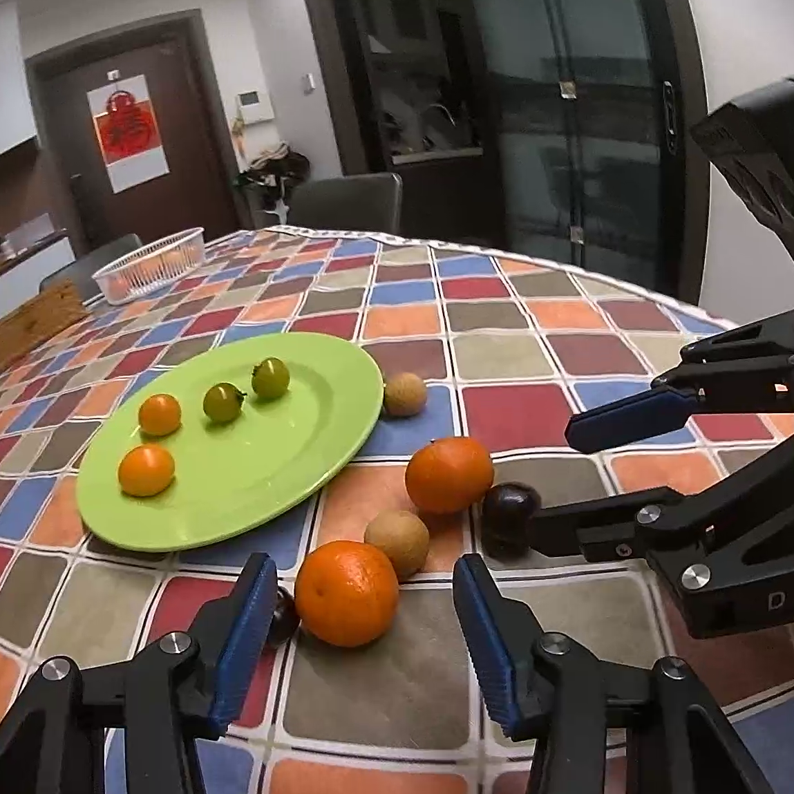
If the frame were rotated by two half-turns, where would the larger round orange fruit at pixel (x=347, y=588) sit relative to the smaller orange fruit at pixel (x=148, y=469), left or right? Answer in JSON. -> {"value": "right"}
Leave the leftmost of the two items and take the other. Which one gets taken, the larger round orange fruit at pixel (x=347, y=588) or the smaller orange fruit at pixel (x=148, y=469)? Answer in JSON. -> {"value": "the larger round orange fruit"}
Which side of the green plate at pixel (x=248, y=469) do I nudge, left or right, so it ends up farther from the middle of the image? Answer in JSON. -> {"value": "right"}
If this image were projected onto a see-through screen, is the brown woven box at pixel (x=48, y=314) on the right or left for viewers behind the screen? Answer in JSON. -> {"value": "right"}
